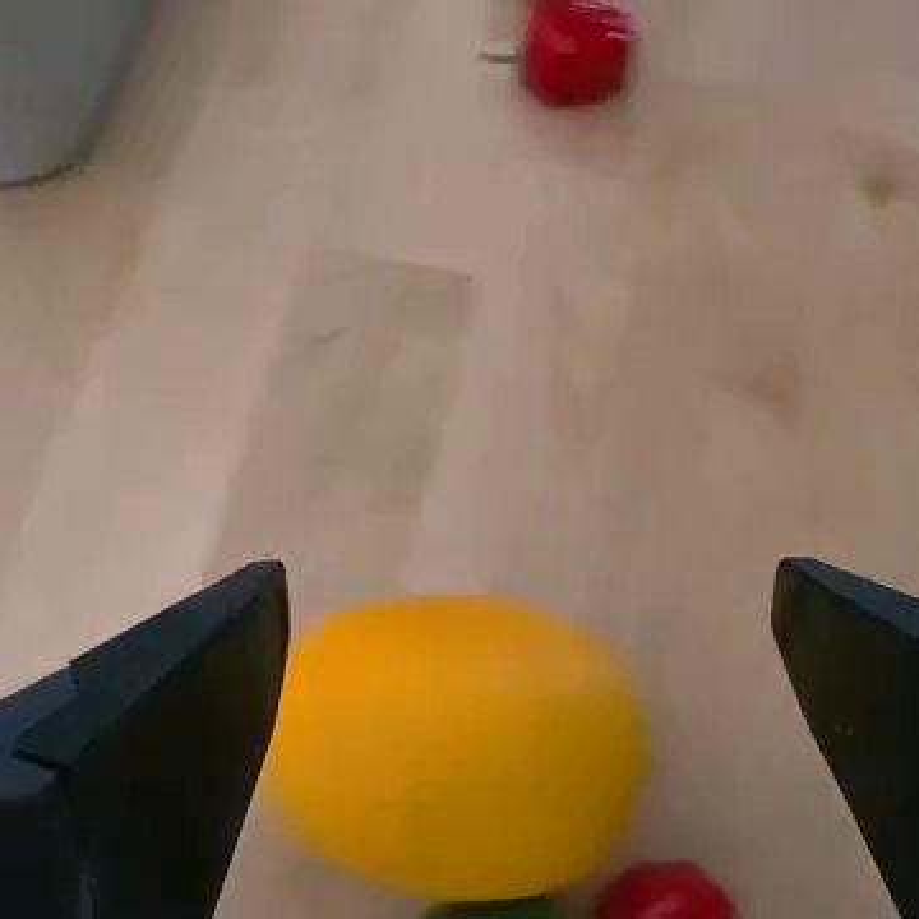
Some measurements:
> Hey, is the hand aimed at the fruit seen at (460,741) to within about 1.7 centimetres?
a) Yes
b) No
b)
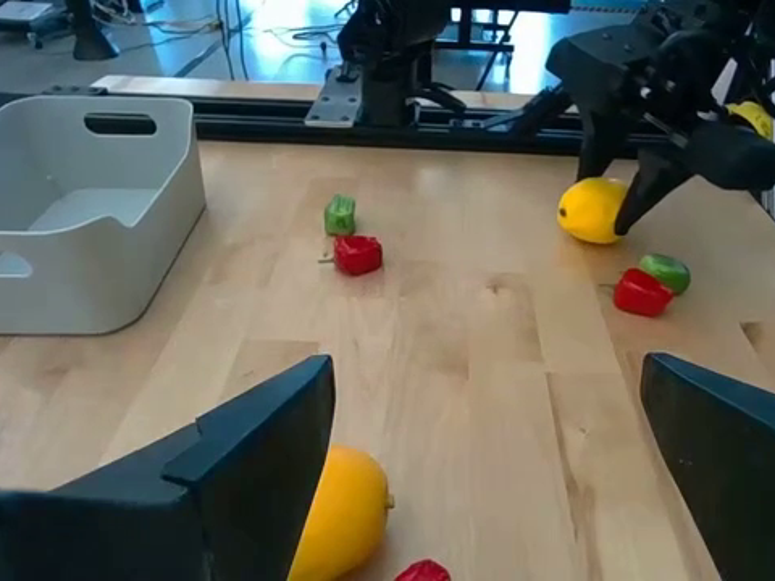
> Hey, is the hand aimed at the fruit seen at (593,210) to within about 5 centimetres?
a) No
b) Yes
a)
